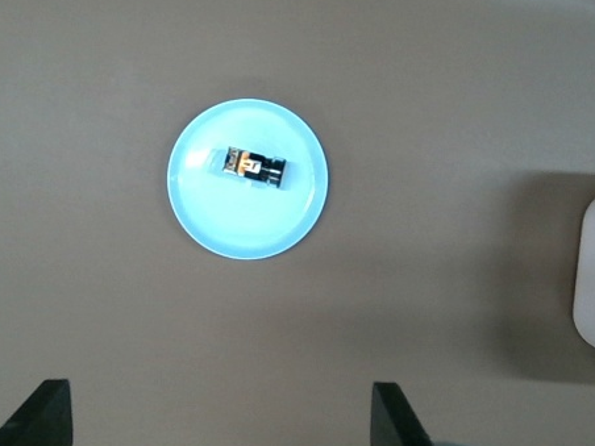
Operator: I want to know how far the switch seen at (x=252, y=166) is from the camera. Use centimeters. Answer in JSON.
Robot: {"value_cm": 57.3}
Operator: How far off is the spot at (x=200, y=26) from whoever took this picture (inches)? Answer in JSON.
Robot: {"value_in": 23.1}
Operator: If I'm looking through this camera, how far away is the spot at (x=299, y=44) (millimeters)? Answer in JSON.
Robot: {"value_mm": 600}
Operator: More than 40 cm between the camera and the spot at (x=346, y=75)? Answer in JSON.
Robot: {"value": true}
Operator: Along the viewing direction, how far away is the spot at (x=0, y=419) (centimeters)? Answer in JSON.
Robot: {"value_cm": 59.0}
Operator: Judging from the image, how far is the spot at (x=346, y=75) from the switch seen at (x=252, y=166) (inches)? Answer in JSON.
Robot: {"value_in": 6.3}
